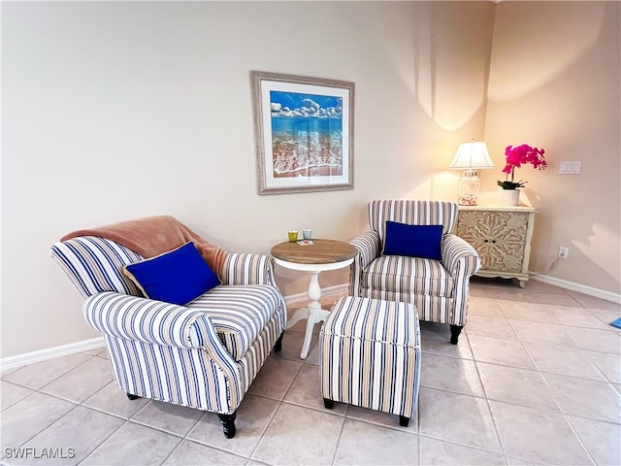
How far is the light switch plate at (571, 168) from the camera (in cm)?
284.0
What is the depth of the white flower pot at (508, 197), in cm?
298.5
